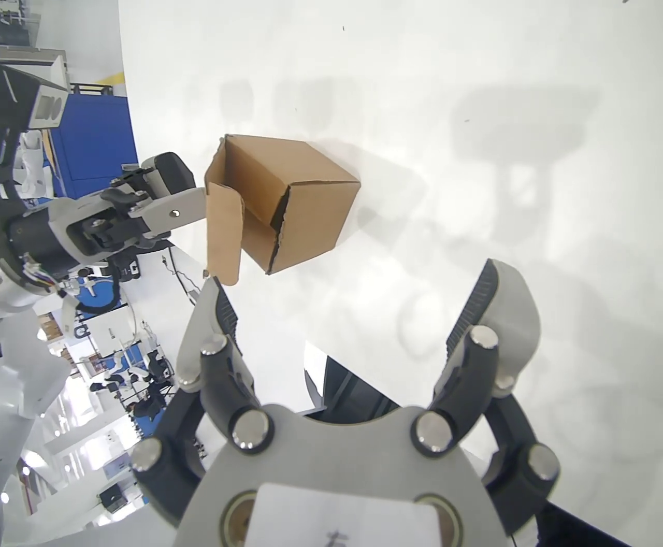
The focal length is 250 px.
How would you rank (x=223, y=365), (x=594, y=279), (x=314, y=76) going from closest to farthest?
(x=223, y=365), (x=594, y=279), (x=314, y=76)

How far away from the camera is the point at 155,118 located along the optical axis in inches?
17.34

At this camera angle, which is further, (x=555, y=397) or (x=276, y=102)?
(x=276, y=102)

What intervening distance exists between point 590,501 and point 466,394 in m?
0.250

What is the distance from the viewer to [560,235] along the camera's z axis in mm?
146

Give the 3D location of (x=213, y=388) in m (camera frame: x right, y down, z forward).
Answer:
(-0.036, 0.036, 0.069)

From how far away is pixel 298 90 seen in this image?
0.751 ft

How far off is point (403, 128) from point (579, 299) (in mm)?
162

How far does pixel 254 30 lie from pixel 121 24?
0.481 m

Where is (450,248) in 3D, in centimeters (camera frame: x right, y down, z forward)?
(8.4, -1.1, 18.7)

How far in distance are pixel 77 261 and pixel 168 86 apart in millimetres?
369

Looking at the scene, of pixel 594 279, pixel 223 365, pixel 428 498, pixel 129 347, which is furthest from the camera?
pixel 129 347

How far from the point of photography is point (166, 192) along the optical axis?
243 millimetres

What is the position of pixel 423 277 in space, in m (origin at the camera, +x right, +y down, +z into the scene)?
(0.070, 0.012, 0.207)

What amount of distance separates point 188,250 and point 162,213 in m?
0.384

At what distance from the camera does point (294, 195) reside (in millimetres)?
163

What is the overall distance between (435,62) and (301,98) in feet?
0.406

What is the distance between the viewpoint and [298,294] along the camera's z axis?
0.316 m

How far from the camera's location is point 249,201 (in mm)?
183

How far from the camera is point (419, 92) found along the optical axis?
16.9cm

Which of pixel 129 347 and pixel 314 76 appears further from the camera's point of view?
pixel 129 347

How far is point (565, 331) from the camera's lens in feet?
0.516
